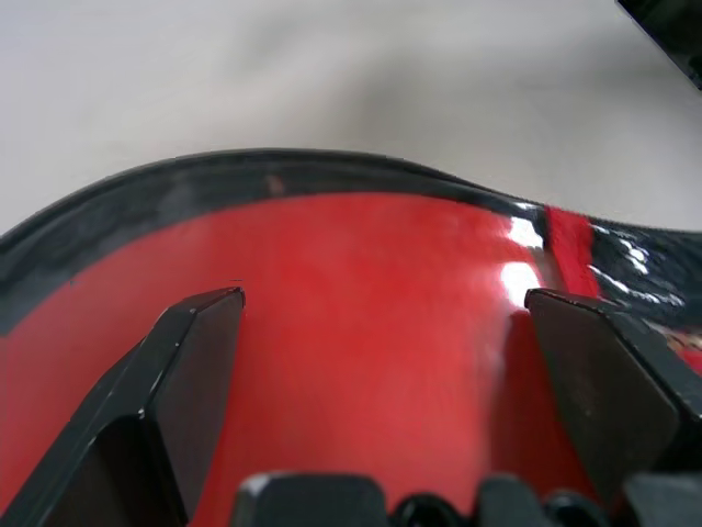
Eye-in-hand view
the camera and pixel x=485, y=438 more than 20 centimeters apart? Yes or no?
no
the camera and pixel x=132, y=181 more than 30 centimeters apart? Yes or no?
no
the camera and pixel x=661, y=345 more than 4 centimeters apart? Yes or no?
yes
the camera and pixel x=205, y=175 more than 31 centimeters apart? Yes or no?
no
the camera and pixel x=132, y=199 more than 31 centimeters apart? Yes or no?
no
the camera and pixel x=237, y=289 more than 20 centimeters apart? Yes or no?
no
